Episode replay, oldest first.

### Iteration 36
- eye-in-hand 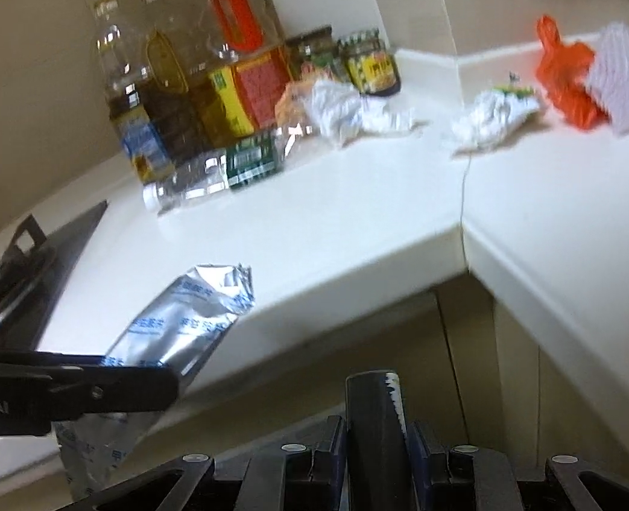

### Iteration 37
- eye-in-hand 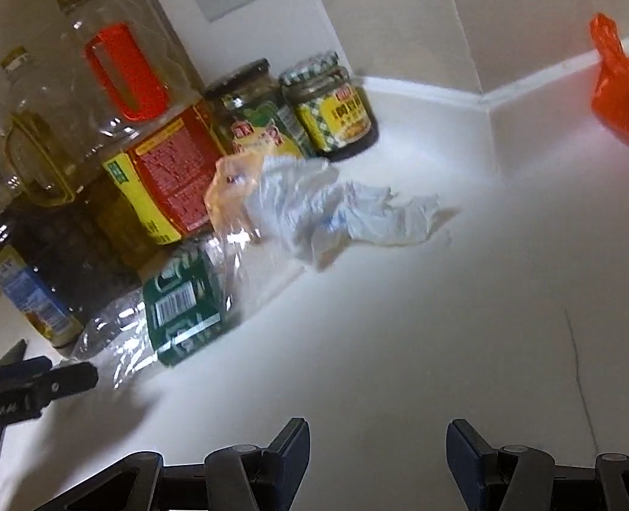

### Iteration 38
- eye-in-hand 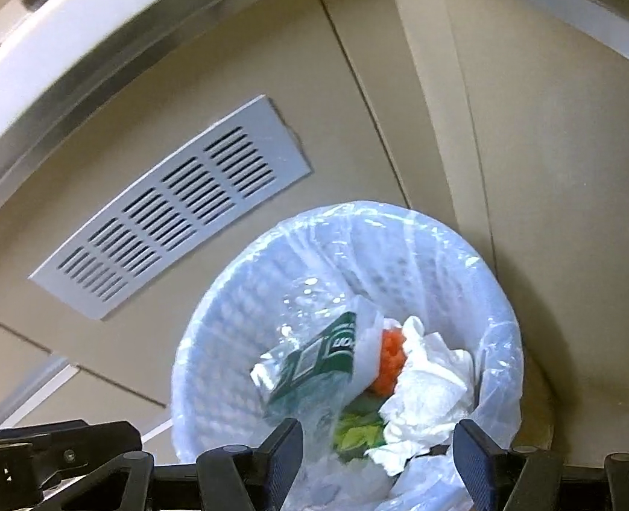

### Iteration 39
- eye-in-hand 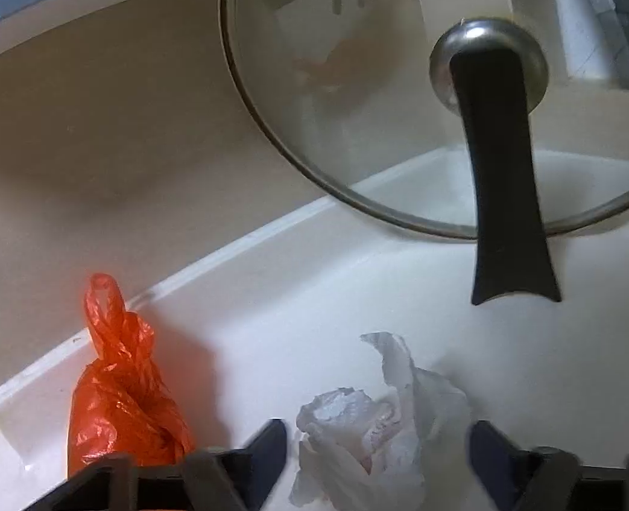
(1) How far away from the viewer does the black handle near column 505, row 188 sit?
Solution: Roughly 231 mm.
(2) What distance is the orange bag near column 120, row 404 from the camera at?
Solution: Roughly 200 mm.
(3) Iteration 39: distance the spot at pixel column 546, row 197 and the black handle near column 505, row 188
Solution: Roughly 148 mm.
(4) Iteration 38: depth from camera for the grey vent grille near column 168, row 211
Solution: Roughly 324 mm.
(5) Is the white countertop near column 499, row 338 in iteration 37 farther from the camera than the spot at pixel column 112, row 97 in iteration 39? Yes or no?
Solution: No.
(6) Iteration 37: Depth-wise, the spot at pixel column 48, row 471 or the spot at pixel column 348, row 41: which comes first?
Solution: The spot at pixel column 48, row 471.
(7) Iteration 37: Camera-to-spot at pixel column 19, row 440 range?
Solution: Roughly 326 mm.
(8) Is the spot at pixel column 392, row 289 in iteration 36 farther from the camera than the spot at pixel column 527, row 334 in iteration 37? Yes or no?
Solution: Yes.
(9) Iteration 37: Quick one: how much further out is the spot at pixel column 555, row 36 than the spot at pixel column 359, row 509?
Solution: Roughly 112 mm.
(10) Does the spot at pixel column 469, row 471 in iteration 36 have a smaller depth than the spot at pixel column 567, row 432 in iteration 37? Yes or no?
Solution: Yes.
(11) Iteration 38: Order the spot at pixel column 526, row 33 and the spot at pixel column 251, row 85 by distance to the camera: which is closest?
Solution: The spot at pixel column 526, row 33.
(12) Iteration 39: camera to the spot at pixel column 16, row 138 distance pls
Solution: Roughly 245 mm.
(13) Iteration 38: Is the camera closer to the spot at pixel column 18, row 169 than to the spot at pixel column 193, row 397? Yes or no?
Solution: Yes.
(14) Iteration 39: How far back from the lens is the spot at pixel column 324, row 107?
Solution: Roughly 364 mm.
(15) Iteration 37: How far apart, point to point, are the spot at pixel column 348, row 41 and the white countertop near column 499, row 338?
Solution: Roughly 355 mm.
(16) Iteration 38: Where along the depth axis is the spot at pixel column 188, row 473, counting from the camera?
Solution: Roughly 86 mm.
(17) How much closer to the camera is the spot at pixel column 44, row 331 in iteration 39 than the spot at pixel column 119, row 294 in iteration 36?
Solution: 106 mm.
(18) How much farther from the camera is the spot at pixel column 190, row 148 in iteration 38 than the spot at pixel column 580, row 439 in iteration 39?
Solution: 134 mm.
